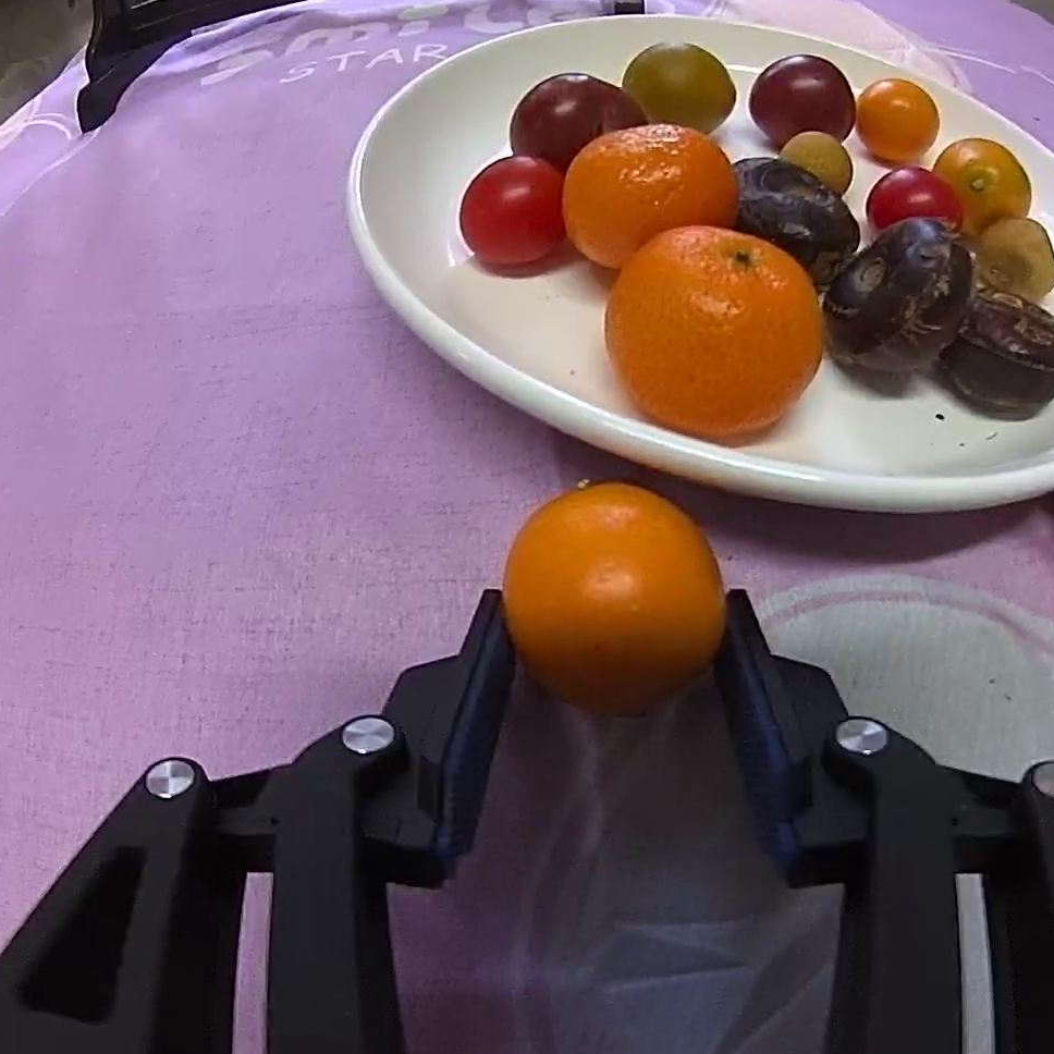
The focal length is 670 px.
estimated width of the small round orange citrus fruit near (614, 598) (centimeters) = 4
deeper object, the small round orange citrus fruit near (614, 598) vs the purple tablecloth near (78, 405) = purple tablecloth
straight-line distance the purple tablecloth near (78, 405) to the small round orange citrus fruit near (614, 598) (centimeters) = 17
